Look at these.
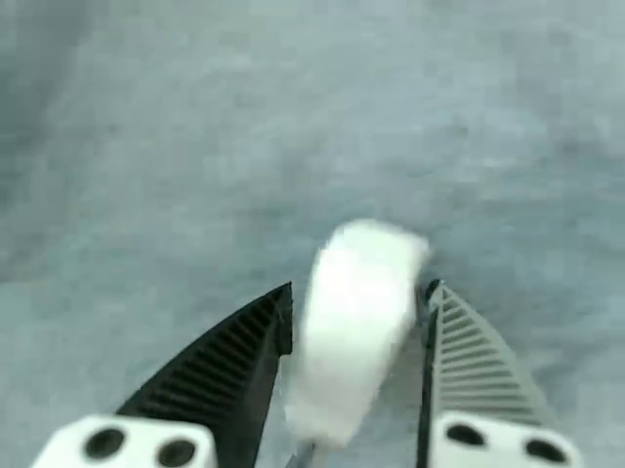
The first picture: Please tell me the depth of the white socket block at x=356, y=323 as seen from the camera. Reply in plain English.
The depth is 4.4 inches.
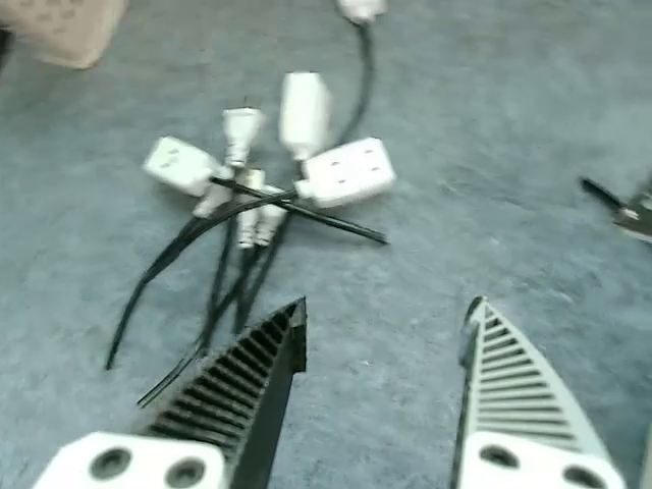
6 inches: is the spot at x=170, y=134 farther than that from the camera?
Yes
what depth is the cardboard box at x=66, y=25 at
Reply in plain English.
It's about 14.5 inches away.
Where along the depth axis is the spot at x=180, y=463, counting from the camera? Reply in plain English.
Roughly 2.9 inches from the viewpoint.
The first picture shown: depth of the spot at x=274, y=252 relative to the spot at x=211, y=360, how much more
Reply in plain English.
I'd say 1.1 inches.
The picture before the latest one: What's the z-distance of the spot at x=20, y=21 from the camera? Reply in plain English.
4.4 inches from the camera.
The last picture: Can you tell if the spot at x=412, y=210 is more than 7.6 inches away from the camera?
Yes
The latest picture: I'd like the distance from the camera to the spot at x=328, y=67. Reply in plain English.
About 12.8 inches.
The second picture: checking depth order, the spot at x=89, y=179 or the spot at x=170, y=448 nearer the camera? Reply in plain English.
It looks like the spot at x=170, y=448 is nearer.
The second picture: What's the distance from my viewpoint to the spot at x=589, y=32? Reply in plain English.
It's 11.0 inches away.
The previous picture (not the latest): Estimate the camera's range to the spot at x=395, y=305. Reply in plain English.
Close to 4.4 inches.
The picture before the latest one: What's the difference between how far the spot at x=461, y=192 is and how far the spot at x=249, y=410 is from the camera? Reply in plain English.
Just about 0.9 inches.
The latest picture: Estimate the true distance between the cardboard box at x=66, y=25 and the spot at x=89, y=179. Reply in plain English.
Best guess: 5.0 inches.
